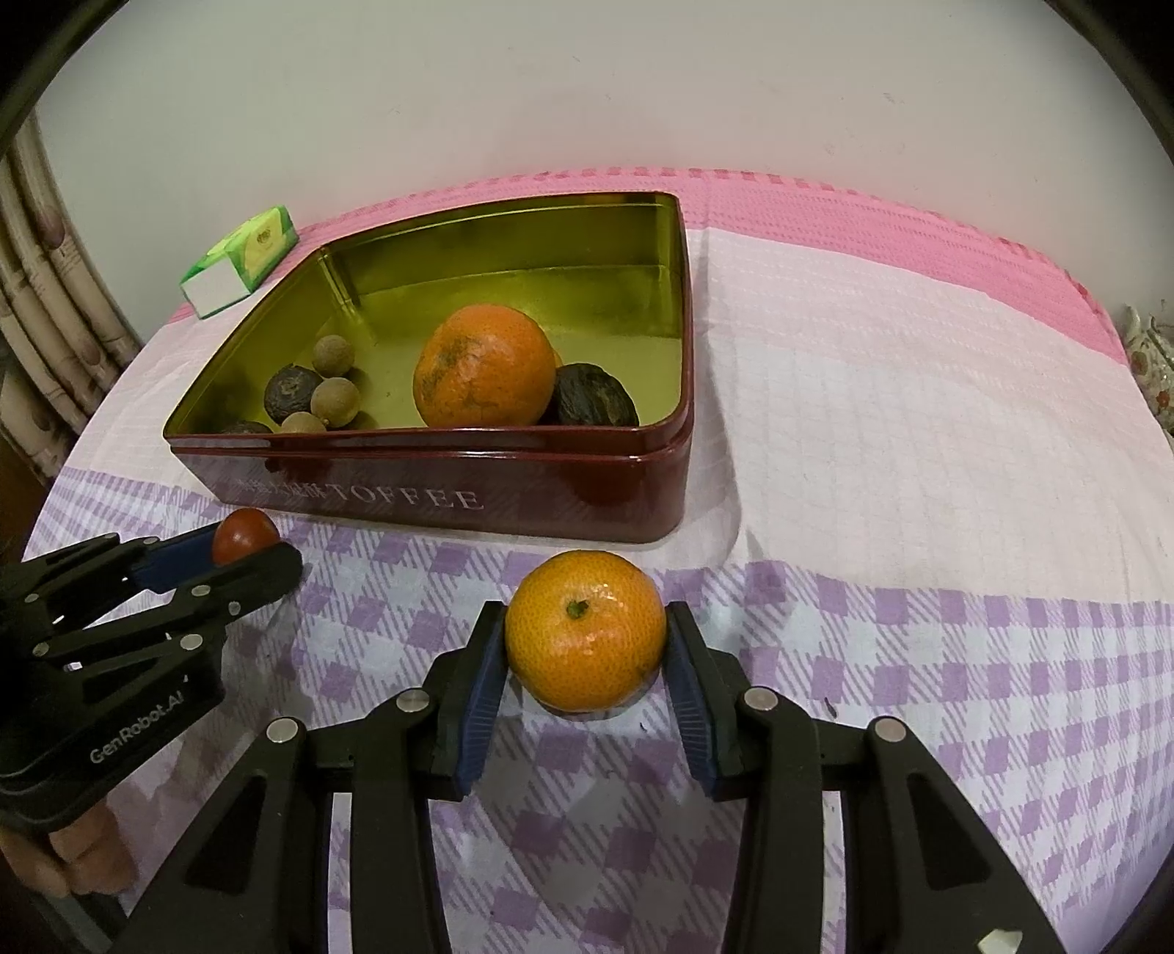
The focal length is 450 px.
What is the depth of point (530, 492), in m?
0.128
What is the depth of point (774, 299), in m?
0.213
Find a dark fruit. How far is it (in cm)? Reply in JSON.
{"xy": [291, 389], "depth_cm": 18.6}
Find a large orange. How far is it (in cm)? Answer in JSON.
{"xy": [585, 621], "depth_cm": 9.9}
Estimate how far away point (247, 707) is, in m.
0.122
